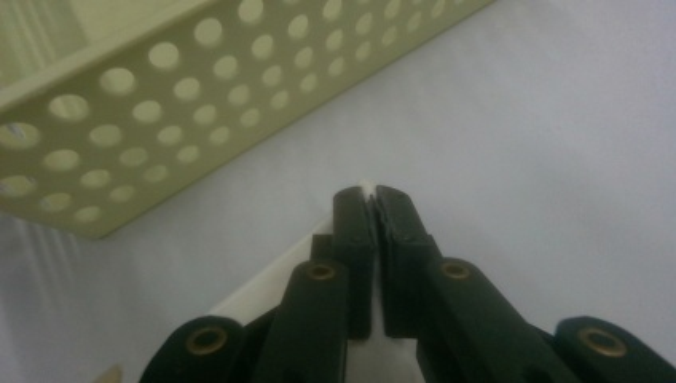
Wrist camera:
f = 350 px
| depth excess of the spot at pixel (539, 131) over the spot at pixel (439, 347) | 3.9 inches |
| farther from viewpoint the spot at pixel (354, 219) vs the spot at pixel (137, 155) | The spot at pixel (137, 155) |
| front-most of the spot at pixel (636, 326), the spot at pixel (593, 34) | The spot at pixel (636, 326) |
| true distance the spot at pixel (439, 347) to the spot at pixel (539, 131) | 5.4 inches |
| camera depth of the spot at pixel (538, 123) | 6.4 inches |
